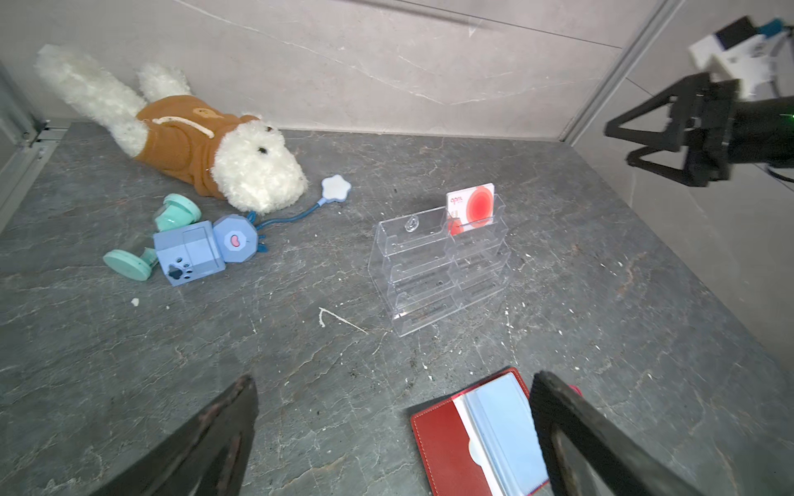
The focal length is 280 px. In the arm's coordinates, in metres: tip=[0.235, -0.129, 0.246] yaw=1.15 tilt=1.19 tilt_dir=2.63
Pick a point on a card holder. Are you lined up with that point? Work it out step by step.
Card holder: pixel (481, 433)
Spot straight below the gripper: (341, 461)
Gap right in the picture ≈ 0.146 m
Gap up in the picture ≈ 0.023 m
Picture right, in the arm's axes = (cos(yaw), sin(yaw)) = (cos(1.15), sin(1.15)) = (0.408, 0.913)
Picture up, in the arm's axes = (-sin(yaw), cos(yaw)) = (-0.913, 0.408)
Move = gap right * picture right + gap up * picture up = 0.146 * (0.408, 0.913) + 0.023 * (-0.913, 0.408) = (0.039, 0.143) m
Target = tip + move = (0.235, -0.129) + (0.039, 0.143) = (0.274, 0.014) m
Length of the move = sqrt(0.039^2 + 0.143^2) = 0.148 m
Lined up (within 0.02 m)? 0.148 >= 0.02, so no
